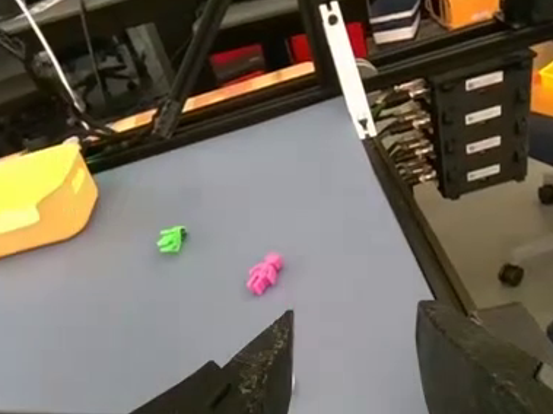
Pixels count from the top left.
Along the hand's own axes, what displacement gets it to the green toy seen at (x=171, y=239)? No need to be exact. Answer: left by 5 inches / down by 3 inches / forward by 11 inches
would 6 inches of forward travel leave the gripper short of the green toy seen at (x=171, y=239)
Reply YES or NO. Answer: YES
